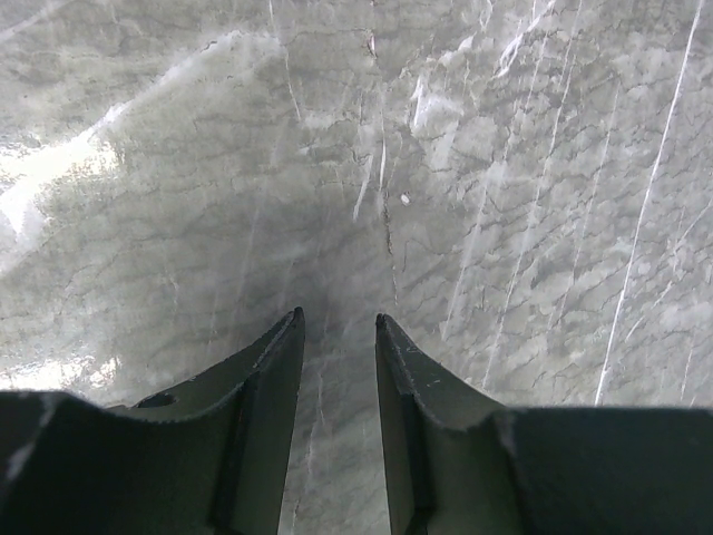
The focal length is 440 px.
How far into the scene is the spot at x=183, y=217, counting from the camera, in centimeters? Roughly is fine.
13 centimeters.
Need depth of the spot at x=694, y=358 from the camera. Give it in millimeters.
260 millimeters.
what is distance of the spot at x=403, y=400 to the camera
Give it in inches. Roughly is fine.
3 inches.
